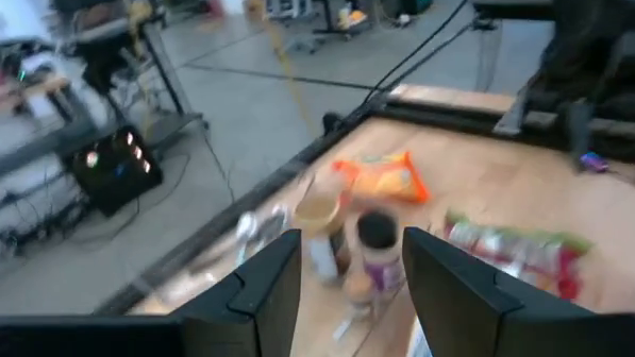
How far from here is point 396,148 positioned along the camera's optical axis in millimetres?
677

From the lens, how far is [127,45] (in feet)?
8.594

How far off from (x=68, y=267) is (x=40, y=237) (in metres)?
0.500

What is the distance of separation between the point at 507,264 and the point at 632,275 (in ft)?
0.670

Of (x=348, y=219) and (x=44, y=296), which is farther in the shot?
(x=44, y=296)

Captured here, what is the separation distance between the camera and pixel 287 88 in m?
3.411

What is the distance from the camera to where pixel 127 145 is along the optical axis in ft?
7.687

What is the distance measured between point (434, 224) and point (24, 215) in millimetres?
2928

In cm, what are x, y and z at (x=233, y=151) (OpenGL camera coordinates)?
(-64.1, 20.7, -262.9)

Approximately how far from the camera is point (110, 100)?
8.487ft

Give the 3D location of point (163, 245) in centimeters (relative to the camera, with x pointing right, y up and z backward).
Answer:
(-86.1, -37.7, -191.6)

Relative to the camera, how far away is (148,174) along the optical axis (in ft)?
8.051

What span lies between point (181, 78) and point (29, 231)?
9.303ft

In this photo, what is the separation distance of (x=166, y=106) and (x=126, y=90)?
1.462ft

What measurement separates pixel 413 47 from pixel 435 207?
3.430 metres

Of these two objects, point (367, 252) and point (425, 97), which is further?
point (425, 97)

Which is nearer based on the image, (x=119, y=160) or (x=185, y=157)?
(x=119, y=160)

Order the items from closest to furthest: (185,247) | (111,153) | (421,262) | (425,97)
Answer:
(421,262)
(185,247)
(425,97)
(111,153)

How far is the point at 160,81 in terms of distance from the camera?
3125 millimetres

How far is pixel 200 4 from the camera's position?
6303 millimetres

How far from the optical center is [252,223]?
0.564 meters

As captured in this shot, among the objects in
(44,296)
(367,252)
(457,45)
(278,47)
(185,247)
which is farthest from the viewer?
(278,47)

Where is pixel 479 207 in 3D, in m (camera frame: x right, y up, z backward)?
(0.239, -0.043, -0.508)
